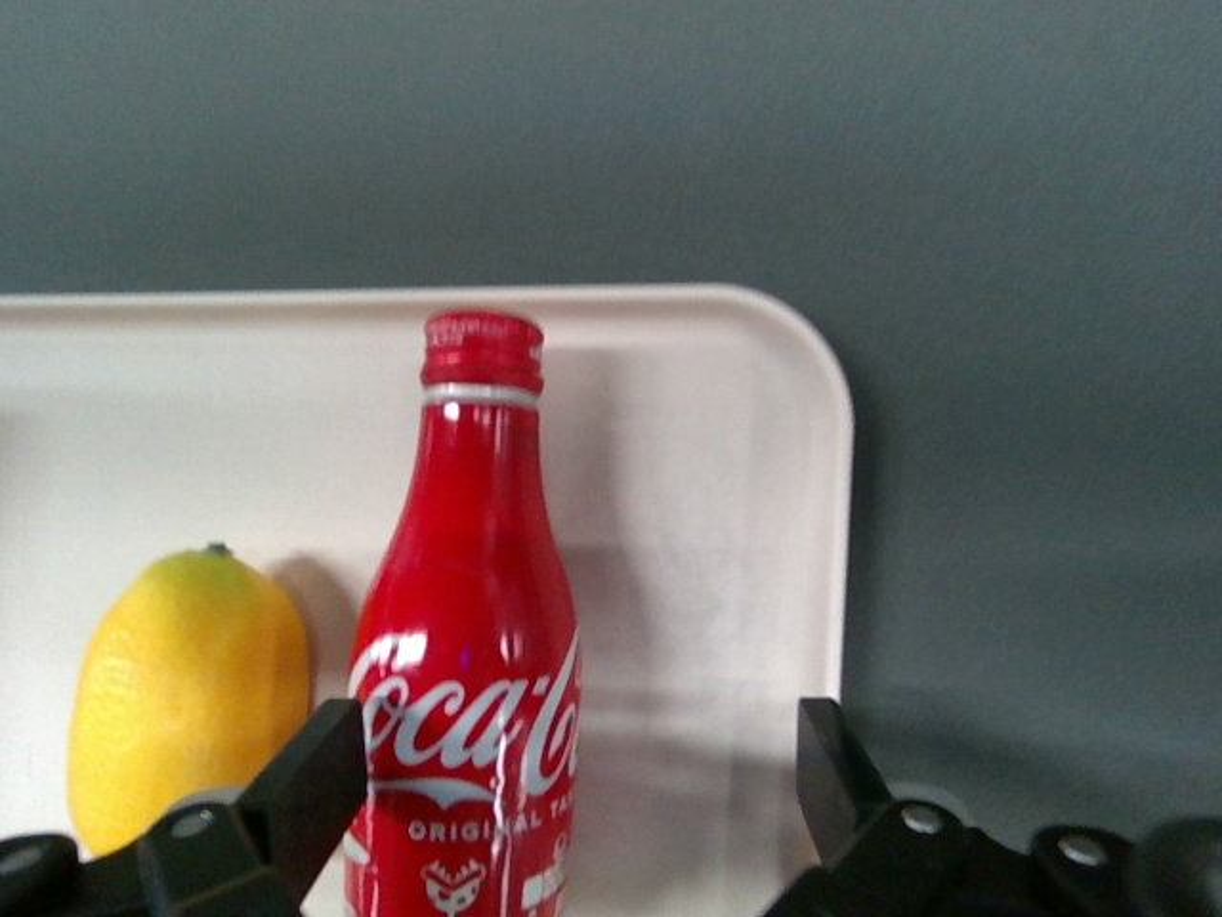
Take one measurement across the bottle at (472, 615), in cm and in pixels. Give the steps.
True size: about 4.6 cm
Endpoints: (364, 612), (575, 619)
Size in the image = sqrt((575 - 364)^2 + (619 - 612)^2) = 211 px
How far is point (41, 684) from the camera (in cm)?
23.8
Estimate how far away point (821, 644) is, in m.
0.186
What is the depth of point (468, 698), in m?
0.144
